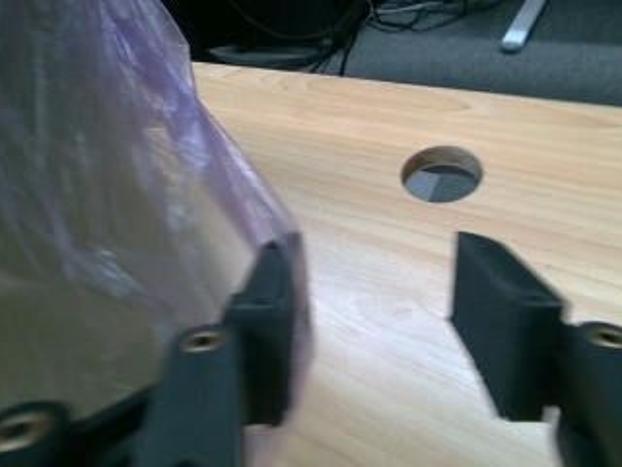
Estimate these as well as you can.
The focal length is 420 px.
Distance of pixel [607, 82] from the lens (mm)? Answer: Around 1174 mm.
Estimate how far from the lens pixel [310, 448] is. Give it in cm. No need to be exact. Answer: About 18 cm.
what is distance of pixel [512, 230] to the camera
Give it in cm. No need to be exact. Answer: The depth is 22 cm.
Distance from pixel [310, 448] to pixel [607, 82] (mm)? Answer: Approximately 1425 mm.
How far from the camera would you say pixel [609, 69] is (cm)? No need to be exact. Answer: Around 121 cm.
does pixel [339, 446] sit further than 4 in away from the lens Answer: yes
